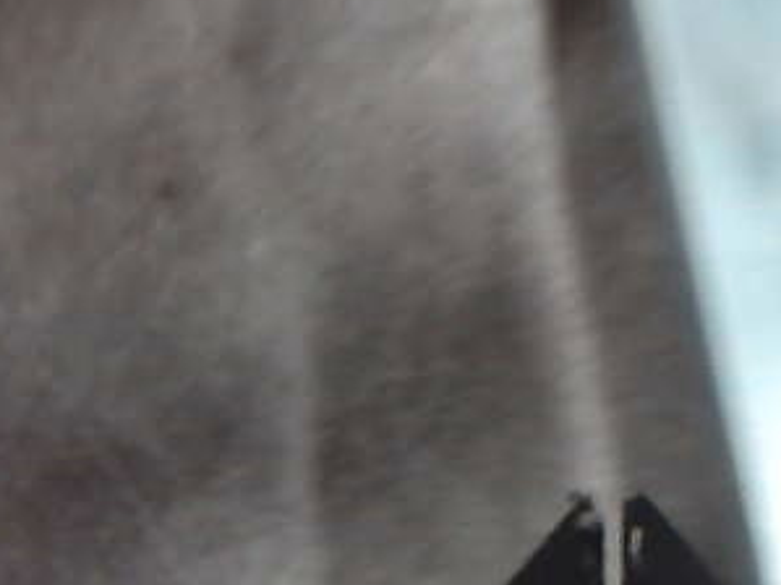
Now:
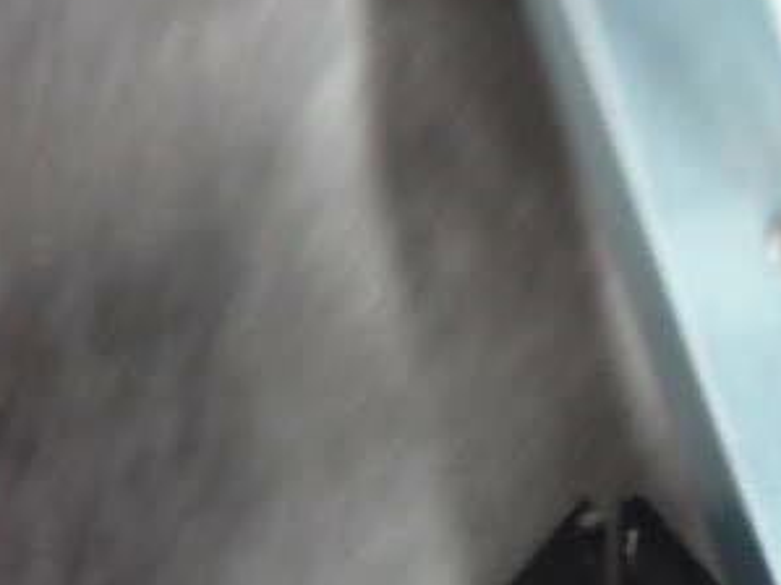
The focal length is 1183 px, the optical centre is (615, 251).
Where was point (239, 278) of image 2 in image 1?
[450, 258]
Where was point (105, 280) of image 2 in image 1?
[346, 258]
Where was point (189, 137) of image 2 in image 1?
[412, 146]
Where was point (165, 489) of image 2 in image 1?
[391, 424]
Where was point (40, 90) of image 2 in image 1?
[299, 111]
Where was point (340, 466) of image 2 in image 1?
[534, 416]
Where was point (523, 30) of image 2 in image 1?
hidden
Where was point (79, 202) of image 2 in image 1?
[327, 197]
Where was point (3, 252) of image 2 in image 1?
[272, 235]
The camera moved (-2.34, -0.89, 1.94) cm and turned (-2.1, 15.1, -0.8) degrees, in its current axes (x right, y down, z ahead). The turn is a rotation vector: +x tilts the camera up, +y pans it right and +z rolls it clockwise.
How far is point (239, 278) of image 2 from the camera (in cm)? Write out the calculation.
Same point in image 1: (450, 258)
Lens distortion: small
With the camera's turn undone = (450, 258) rotated by (2.1, -15.1, 0.8) degrees = (112, 208)
Parallax in x = 112 − 239 = -127 px
Pixels from centre = 112 − 615 = -503 px
Depth = (focal length × move right − pixels from centre × move ahead) / parallax = (1183 × (-2.34) − (-503) × 1.94) / (-127) = (-2768.22 − (-975.82)) / (-127) = -1792.4 / (-127) = 14.1 cm
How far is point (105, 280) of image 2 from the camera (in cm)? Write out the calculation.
Same point in image 1: (346, 258)
Lens distortion: small
With the camera's turn undone = (346, 258) rotated by (2.1, -15.1, 0.8) degrees = (-12, 206)
Parallax in x = -12 − 105 = -117 px
Pixels from centre = -12 − 615 = -627 px
Depth = (focal length × move right − pixels from centre × move ahead) / parallax = (1183 × (-2.34) − (-627) × 1.94) / (-117) = (-2768.22 − (-1216.38)) / (-117) = -1551.84 / (-117) = 13.3 cm
